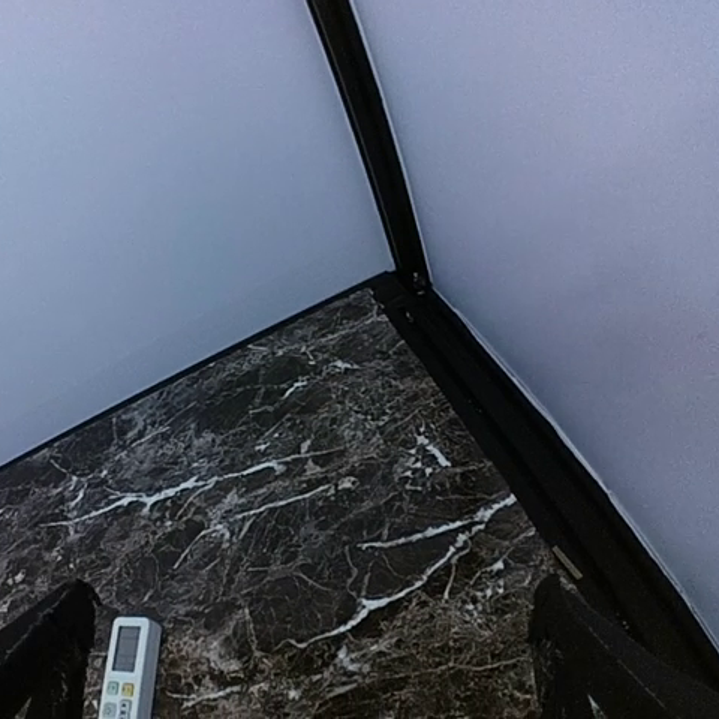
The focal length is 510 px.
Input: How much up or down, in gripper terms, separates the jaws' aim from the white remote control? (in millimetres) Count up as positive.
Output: -251
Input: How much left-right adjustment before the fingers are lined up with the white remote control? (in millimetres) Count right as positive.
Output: -134
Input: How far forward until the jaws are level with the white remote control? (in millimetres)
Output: 129
